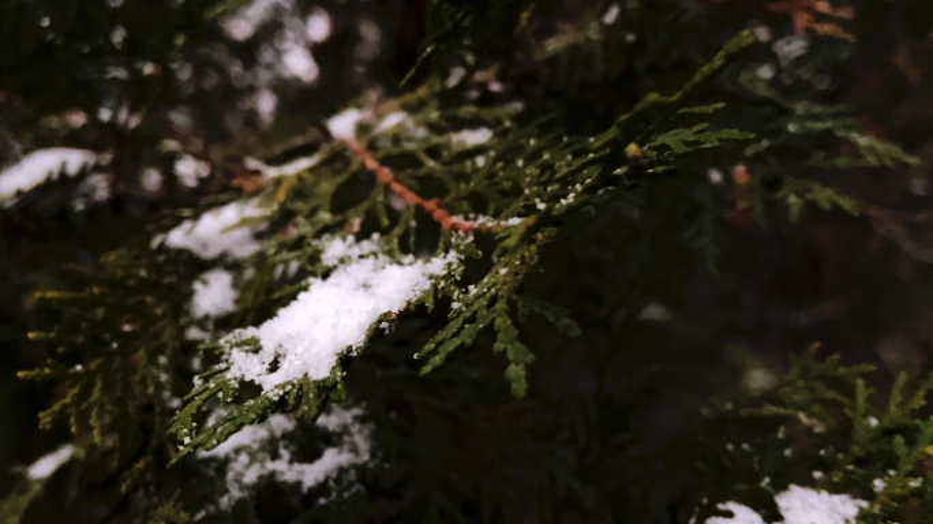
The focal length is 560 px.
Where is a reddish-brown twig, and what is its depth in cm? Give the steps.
Location: (405, 191)
Opposite edges: (341, 141), (467, 232)
Span in the image = sqrt((467 - 341)**2 + (232 - 141)**2) = 155 px
True span ~ 3.1 cm
Distance from the camera = focal length * true span / span in the image = 560 * 3.1 / 155 = 11.2 cm
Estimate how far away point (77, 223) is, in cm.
14.1
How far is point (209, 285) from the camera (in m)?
0.113
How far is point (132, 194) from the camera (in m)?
0.141
